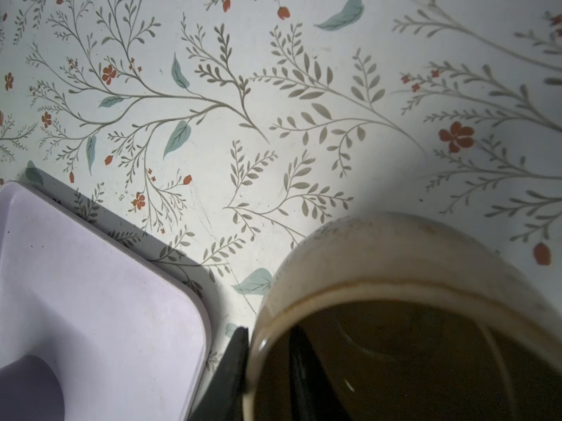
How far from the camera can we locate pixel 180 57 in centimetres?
17.3

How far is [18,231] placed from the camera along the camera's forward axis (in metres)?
0.235

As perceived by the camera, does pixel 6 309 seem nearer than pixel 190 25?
No

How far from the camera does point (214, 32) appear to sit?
0.537ft

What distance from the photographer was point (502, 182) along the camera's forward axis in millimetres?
123

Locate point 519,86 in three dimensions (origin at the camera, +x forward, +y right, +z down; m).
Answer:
(0.119, 0.115, -0.057)

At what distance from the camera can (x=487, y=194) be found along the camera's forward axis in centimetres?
12.5

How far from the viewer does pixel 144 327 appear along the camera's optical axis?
0.191 m

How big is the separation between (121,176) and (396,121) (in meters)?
0.211

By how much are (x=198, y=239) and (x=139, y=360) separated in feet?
0.372

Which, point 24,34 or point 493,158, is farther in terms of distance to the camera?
point 24,34

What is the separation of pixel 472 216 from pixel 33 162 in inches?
14.56

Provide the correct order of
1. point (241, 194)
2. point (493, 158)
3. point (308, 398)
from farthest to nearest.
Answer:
1. point (241, 194)
2. point (493, 158)
3. point (308, 398)

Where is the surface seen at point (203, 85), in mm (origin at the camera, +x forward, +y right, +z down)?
(168, -57, -86)

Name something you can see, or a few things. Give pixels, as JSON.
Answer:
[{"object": "upright beige mug", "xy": [400, 262]}]

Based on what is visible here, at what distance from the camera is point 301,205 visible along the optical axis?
15.2cm

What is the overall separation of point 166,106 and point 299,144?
11.1cm

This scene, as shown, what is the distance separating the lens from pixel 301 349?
79mm
